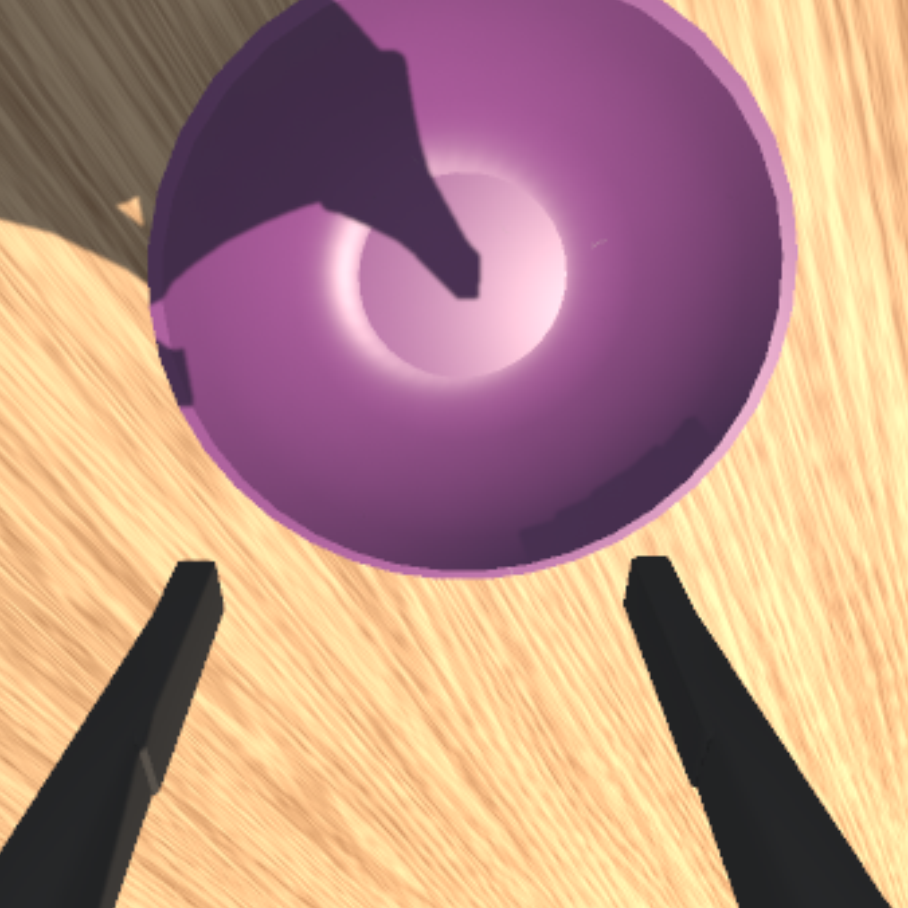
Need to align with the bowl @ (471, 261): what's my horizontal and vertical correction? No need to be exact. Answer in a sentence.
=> Slide 13 mm to the right and 32 mm up.
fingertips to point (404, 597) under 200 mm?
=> yes
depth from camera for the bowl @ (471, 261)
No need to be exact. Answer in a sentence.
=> That's 177 mm.
